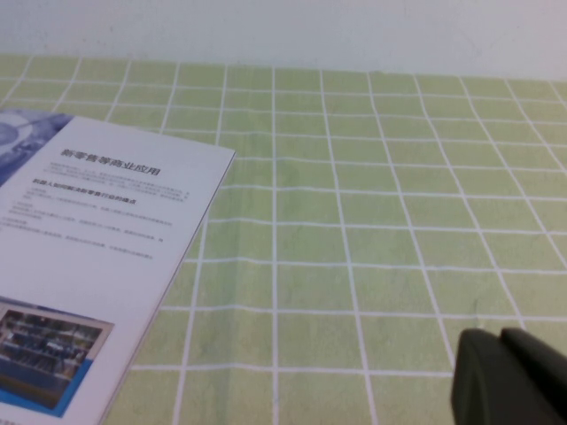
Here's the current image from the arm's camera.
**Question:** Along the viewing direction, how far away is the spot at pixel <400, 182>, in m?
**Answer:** About 0.417 m

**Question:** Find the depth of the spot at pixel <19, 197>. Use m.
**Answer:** About 0.367 m

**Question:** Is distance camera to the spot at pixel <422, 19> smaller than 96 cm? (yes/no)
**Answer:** Yes

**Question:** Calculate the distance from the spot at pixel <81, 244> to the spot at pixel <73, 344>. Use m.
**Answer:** About 0.077 m

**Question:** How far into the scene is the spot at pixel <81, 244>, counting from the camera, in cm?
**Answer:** About 33.6 cm

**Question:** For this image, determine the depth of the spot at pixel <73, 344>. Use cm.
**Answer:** About 28.0 cm

